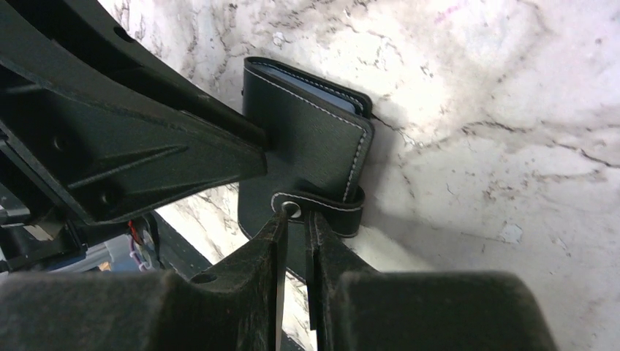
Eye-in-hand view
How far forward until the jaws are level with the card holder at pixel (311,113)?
roughly 0.027 m
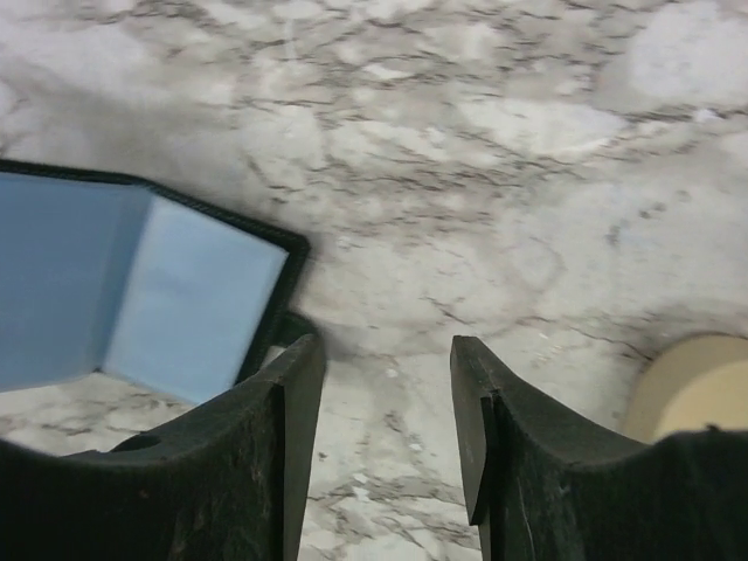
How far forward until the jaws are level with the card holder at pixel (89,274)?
roughly 0.059 m
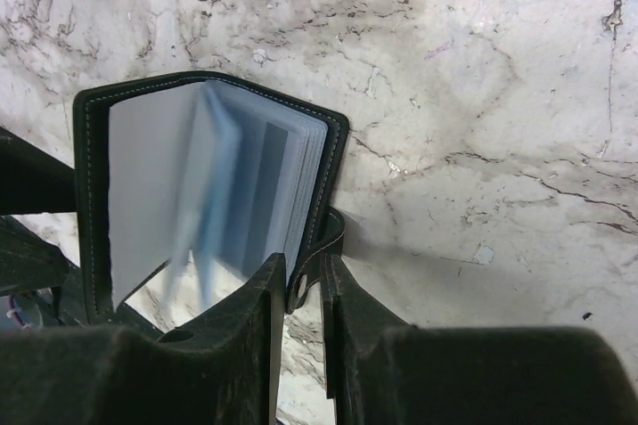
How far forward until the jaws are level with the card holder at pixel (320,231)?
roughly 0.023 m
